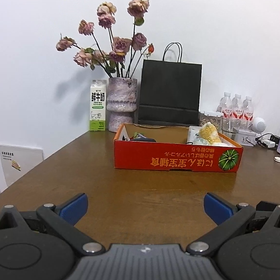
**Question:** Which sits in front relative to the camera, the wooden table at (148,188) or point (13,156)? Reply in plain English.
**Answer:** Looks like the wooden table at (148,188).

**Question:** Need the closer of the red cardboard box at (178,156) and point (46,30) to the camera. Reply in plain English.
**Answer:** Pretty sure it's the red cardboard box at (178,156).

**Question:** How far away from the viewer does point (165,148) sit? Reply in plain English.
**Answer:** Around 42.0 centimetres.

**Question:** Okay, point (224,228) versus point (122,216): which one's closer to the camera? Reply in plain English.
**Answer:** That would be point (224,228).

